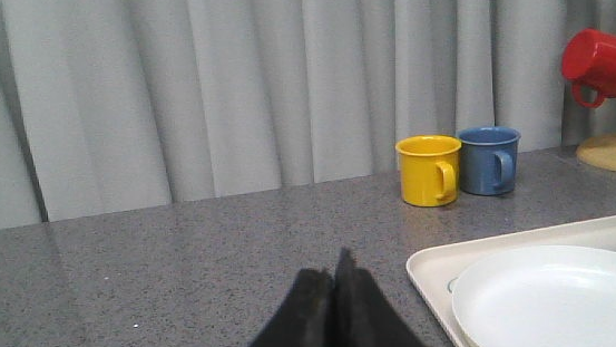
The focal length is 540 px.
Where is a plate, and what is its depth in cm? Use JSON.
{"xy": [586, 326], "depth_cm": 41.2}
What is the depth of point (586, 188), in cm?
67.3
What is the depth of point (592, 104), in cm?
73.4
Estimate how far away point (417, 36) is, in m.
0.728
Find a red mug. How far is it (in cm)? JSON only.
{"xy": [604, 63], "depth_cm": 67.3}
